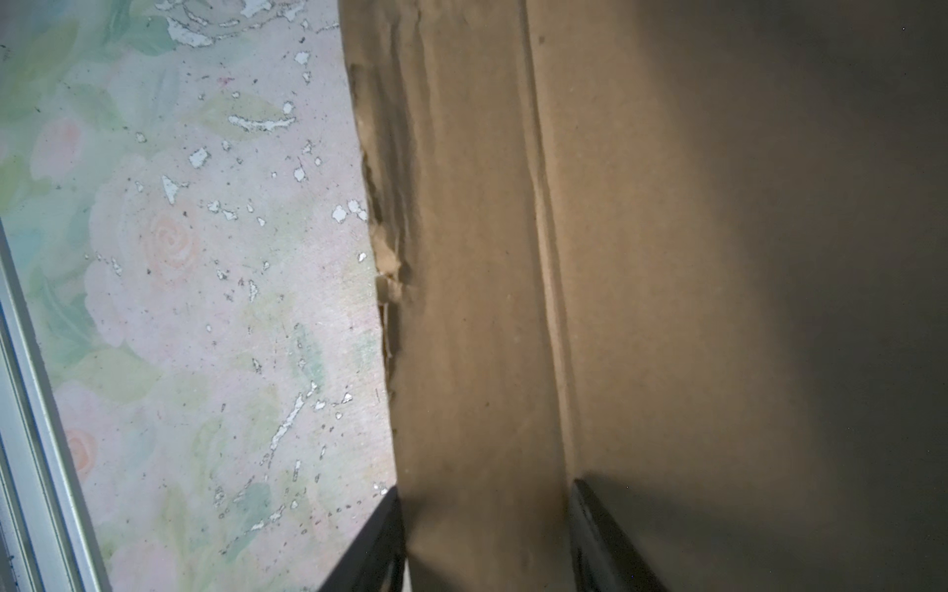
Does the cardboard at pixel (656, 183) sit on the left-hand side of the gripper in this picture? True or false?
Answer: False.
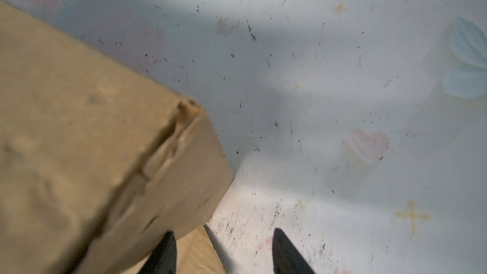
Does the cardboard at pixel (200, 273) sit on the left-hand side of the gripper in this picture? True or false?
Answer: True.
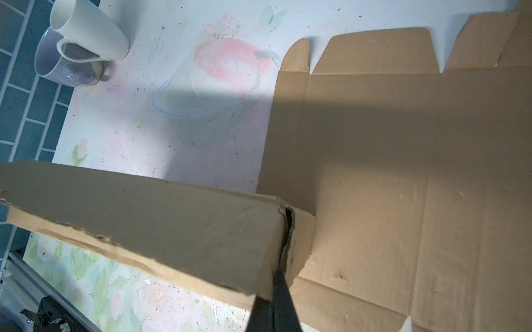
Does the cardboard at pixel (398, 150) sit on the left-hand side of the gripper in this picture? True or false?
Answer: False.
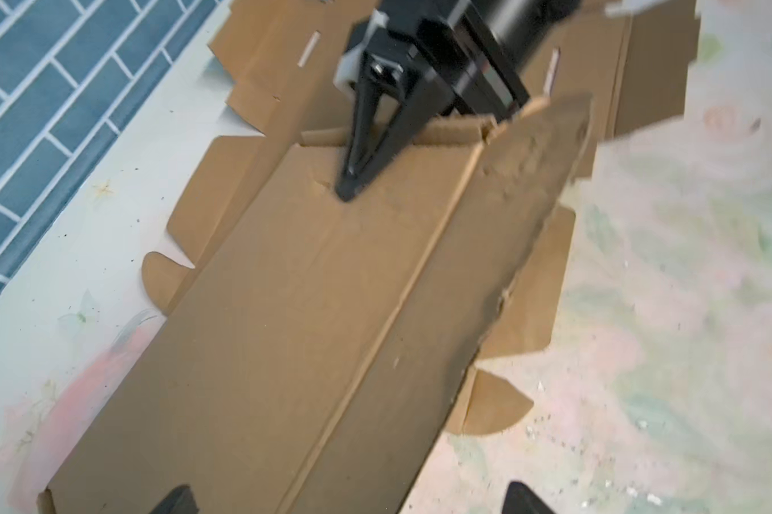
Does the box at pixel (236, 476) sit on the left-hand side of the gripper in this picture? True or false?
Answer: True.
